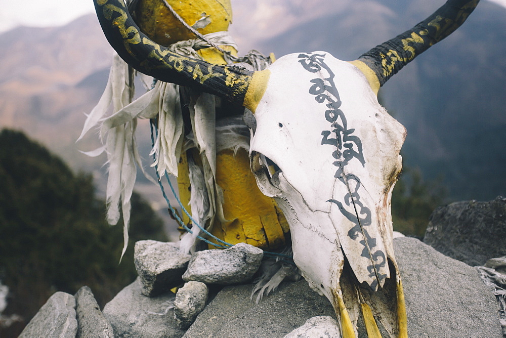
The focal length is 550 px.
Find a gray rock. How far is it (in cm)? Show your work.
Position in the image: (224, 265)
Endpoints: (182, 275), (261, 258)
Span in pixels = √((261 − 182)² + (275 − 258)²) = 81 px
Actual span ≈ 13.1 cm
Distance from the camera = focal length × actual span ÷ span in pixels = 550 × 13.1 ÷ 81 = 89.0 cm
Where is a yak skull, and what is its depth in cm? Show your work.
Position in the image: (329, 167)
Endpoints: (304, 53), (335, 306)
Span in pixels = √((335 − 304)² + (306 − 53)²) = 255 px
Actual span ≈ 35.5 cm
Distance from the camera = focal length × actual span ÷ span in pixels = 550 × 35.5 ÷ 255 = 76.6 cm
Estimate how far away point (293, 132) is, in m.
0.78
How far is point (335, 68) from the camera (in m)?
0.84
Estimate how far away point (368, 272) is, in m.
0.69
